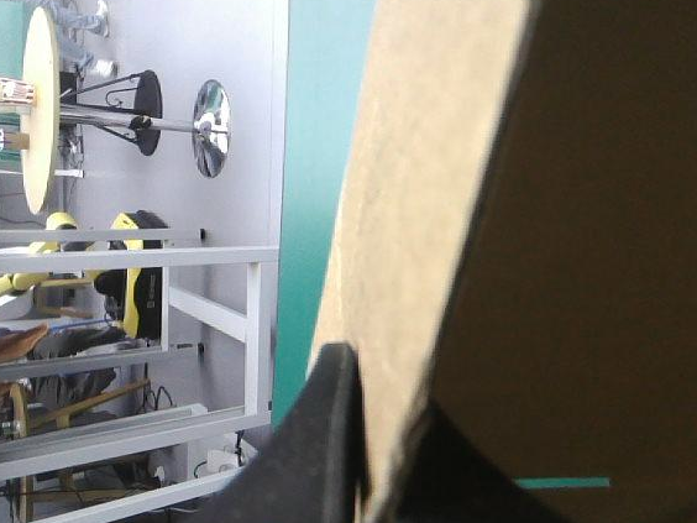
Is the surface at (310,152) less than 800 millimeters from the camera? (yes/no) yes
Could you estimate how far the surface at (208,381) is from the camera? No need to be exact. The depth is 100 inches.
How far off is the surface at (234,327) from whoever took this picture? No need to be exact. Estimated at 87 inches.
